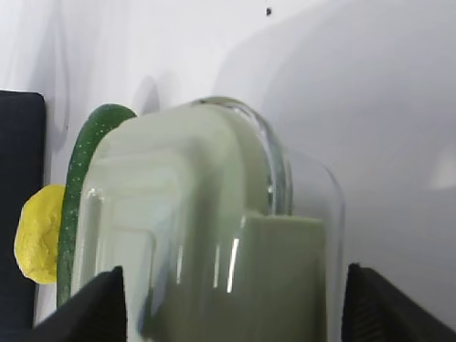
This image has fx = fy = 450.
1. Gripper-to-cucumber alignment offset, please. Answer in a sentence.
Go 6.4cm left and 1.5cm up.
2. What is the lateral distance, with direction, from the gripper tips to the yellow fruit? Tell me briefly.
12.1cm left.
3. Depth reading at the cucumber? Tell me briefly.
About 24.3cm from the camera.
